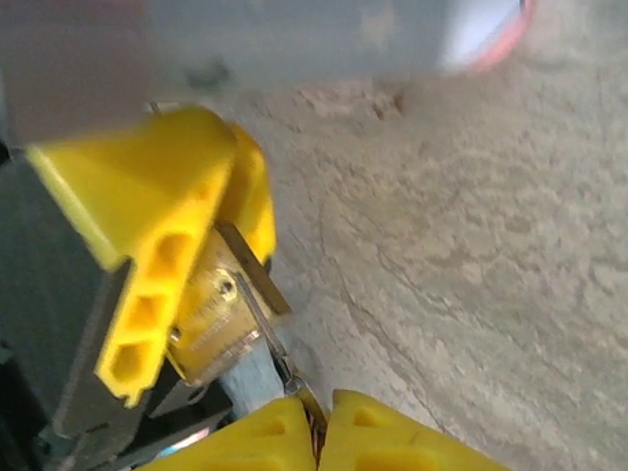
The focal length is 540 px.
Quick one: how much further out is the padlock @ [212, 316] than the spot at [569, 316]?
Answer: roughly 3.1 cm
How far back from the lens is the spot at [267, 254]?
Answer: roughly 14.8 cm
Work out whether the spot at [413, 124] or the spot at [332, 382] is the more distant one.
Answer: the spot at [332, 382]
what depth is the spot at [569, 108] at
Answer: roughly 8.0 cm
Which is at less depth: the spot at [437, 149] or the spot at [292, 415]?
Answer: the spot at [292, 415]
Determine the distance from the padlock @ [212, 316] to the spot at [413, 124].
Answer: roughly 6.0 cm
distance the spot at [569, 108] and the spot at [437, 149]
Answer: roughly 3.1 cm
